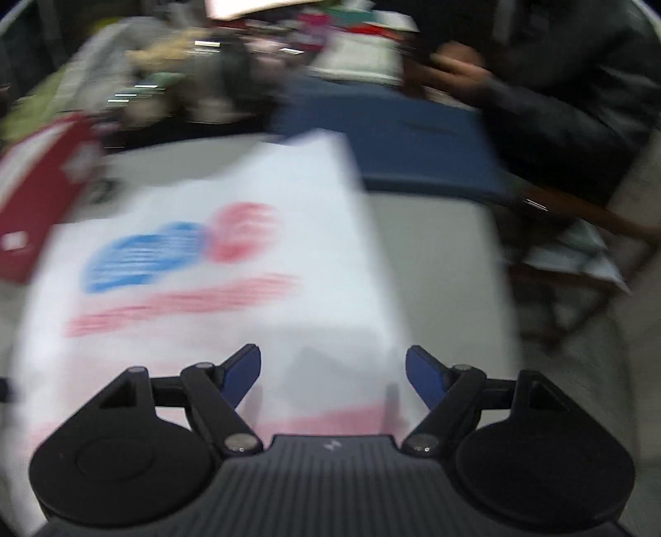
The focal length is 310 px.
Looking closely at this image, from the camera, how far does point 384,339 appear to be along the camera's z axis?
16.5 cm

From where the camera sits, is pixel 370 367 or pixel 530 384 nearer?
pixel 530 384

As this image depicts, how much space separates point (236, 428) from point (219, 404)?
0.014 metres

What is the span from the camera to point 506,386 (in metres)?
0.083

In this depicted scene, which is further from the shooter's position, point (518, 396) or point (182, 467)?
point (518, 396)

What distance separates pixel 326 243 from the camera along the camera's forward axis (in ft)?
0.657

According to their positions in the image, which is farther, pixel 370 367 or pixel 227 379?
pixel 370 367

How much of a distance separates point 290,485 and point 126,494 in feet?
0.099

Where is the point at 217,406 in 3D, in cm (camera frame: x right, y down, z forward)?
(-3.0, 3.1, 7.1)

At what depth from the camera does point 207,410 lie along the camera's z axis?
6.9 cm

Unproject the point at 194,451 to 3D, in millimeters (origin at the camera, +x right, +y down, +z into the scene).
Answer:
(-28, 32, 50)

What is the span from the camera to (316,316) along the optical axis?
0.173 metres

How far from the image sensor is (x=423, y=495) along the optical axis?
0.042 meters

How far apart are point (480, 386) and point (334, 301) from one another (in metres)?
0.107

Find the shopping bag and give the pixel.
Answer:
(227,248)

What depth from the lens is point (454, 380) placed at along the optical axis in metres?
0.094

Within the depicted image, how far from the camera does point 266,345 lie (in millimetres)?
163

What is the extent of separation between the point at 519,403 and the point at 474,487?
0.038 metres
